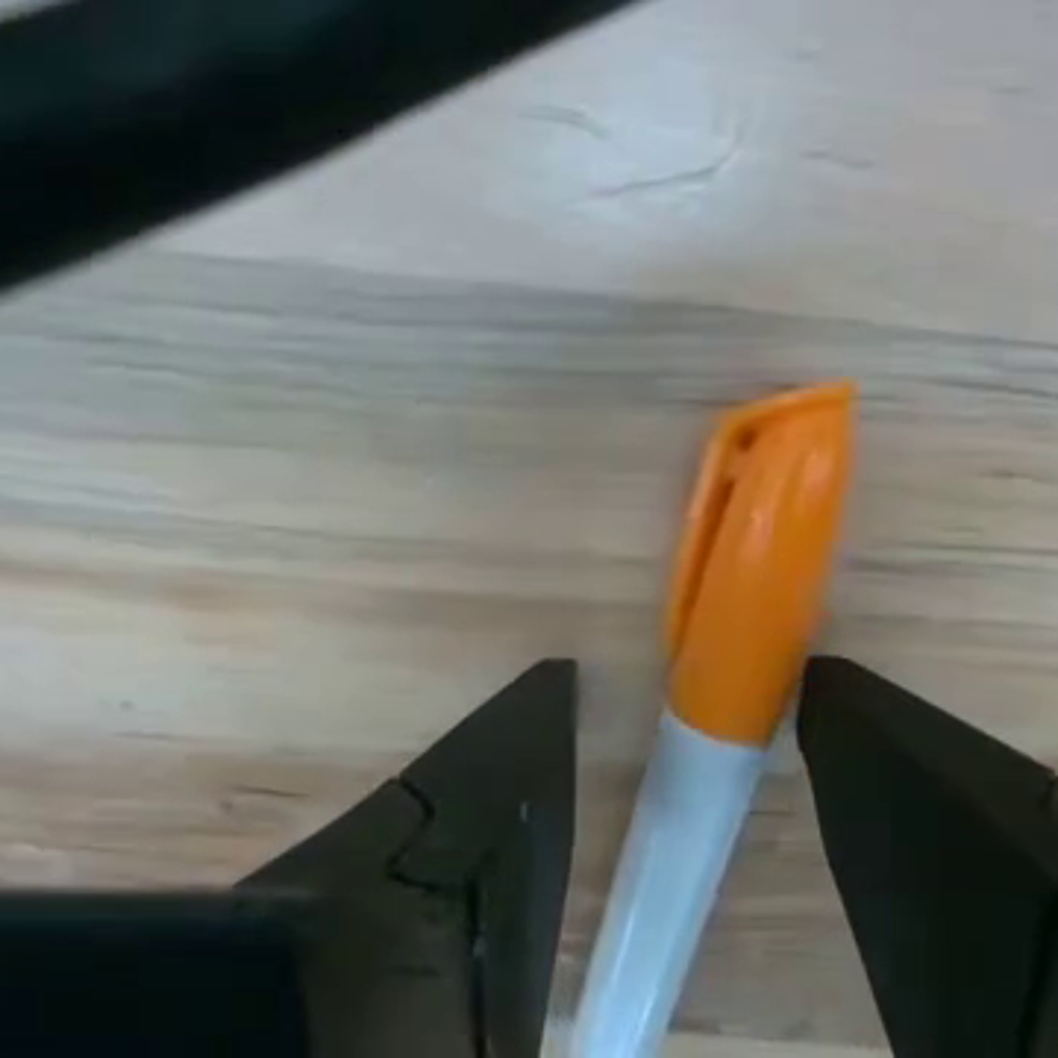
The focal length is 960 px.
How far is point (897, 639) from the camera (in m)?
0.099
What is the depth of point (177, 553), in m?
0.100
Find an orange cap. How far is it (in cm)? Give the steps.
Position in the image: (774, 465)
Opposite edges: (716, 736), (789, 394)
Size in the image = √((789 - 716)² + (736 - 394)²) = 350 px
Physical size ≈ 3.4 cm
Depth = focal length · physical size / size in the image = 960 · 3.4 / 350 = 9.3 cm
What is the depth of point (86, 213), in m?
0.093
